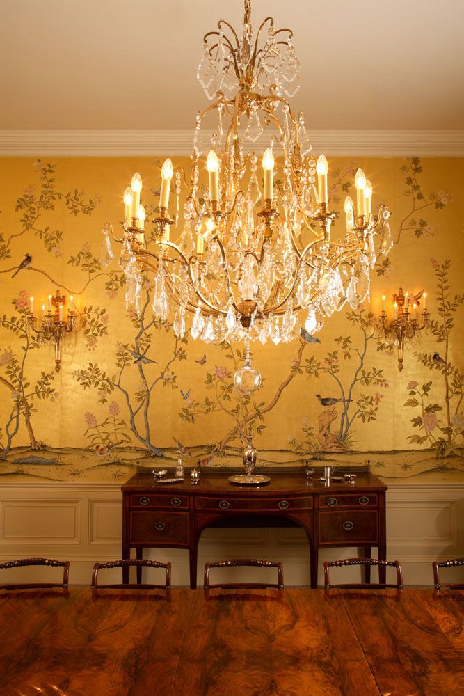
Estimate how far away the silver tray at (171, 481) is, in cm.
387.9
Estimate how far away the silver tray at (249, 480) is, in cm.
386.5
